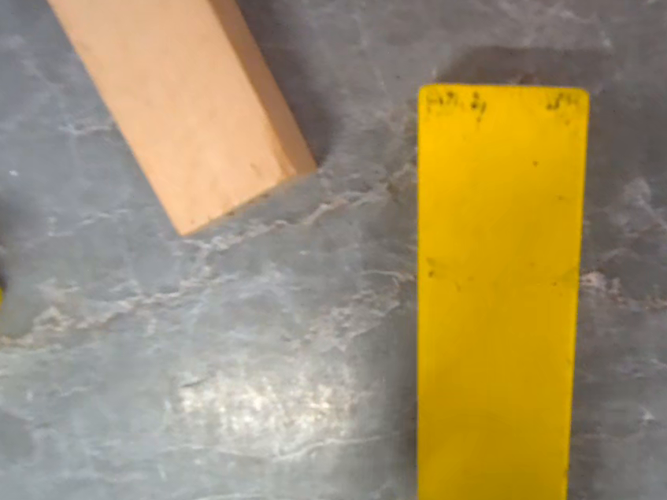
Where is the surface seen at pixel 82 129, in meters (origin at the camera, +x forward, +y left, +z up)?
(0.121, 0.047, 0.022)

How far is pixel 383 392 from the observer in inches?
4.54

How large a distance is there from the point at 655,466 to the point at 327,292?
0.266 ft

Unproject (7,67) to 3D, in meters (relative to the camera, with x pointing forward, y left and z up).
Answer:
(0.123, 0.061, 0.033)

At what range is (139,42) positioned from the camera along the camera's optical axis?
10.1cm

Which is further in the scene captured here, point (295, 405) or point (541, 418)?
point (295, 405)

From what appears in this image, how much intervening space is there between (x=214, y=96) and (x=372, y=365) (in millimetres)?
57

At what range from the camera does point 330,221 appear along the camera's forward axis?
112mm

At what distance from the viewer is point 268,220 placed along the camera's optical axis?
0.12 meters

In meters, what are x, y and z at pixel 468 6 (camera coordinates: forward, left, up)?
(0.099, -0.026, 0.043)

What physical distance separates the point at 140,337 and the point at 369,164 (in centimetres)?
6.1

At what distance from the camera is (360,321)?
0.374 feet

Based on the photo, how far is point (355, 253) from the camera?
112 mm

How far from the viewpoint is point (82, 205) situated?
12.4 centimetres

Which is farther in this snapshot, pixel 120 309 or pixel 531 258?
pixel 120 309

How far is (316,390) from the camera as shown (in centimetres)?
11.9

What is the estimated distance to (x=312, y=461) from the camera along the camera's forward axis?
4.80 inches

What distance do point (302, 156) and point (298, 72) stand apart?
1.6 cm

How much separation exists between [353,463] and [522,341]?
5.1cm

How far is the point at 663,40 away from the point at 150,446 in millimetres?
135

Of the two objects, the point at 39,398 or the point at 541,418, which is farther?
the point at 39,398
